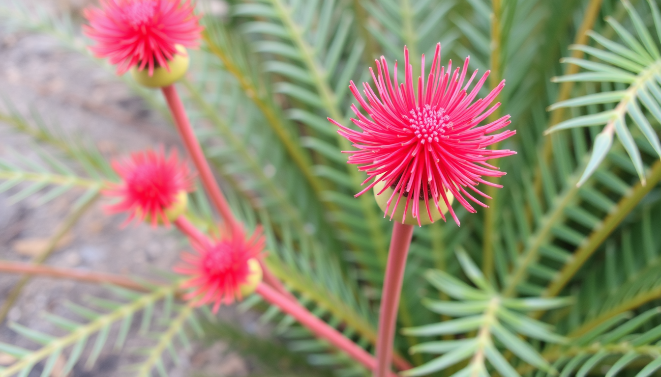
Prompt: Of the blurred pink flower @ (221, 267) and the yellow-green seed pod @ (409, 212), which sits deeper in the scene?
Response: The blurred pink flower.

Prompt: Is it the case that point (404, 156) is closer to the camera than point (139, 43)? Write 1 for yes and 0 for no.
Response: 1

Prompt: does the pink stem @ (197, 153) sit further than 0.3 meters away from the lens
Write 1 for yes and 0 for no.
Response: 0

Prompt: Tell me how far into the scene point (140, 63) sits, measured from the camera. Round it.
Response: Approx. 0.20 meters.

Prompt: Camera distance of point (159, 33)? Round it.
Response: Approx. 0.19 meters.

